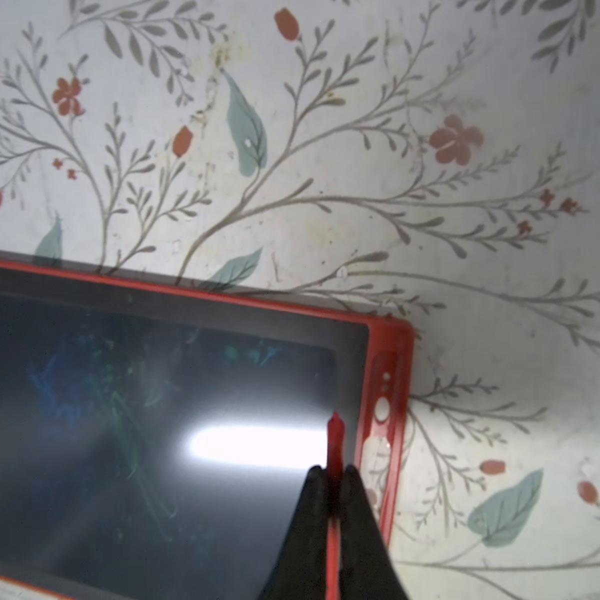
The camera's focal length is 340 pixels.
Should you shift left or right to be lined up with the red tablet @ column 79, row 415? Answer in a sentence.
That's left.
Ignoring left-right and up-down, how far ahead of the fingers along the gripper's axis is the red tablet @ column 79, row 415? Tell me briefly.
Close to 41 millimetres.
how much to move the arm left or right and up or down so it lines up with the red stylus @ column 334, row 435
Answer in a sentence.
I'd say 1 millimetre to the left and 9 millimetres up.
